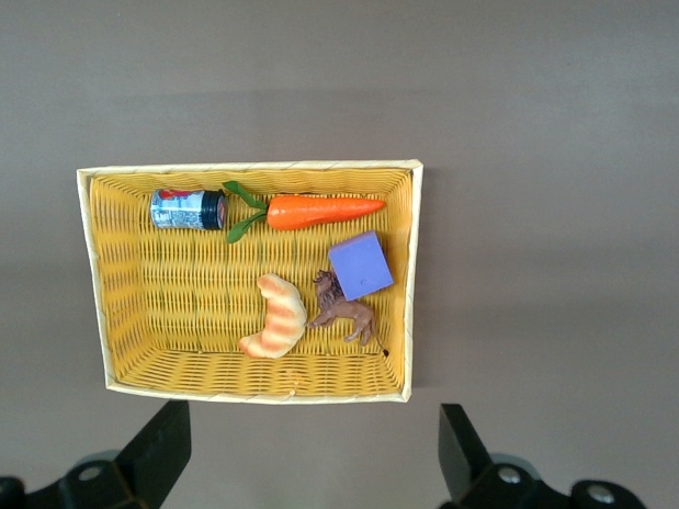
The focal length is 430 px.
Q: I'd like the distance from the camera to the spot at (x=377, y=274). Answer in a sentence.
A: It's 0.492 metres away.
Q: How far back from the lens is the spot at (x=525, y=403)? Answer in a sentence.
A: Its depth is about 0.583 metres.
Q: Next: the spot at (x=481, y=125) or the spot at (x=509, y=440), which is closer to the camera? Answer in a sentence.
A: Pretty sure it's the spot at (x=481, y=125).
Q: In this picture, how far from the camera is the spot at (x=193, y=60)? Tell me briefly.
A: 0.518 metres, roughly.
